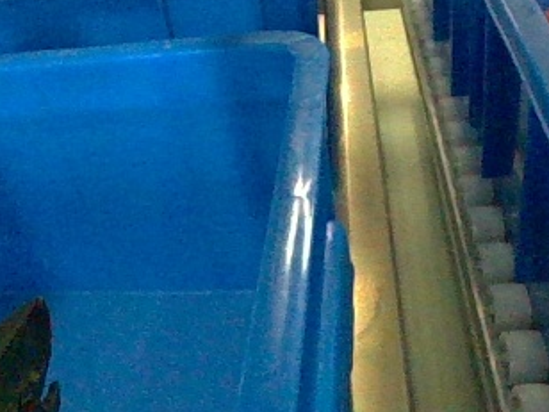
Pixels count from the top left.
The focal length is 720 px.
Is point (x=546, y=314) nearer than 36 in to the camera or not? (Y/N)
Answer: Y.
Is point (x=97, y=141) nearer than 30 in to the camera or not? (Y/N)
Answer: Y.
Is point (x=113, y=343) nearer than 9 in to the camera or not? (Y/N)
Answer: N.
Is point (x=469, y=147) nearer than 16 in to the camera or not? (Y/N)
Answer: N.
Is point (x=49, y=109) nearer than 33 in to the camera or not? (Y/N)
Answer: Y.
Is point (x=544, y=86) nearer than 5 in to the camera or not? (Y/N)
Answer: N.
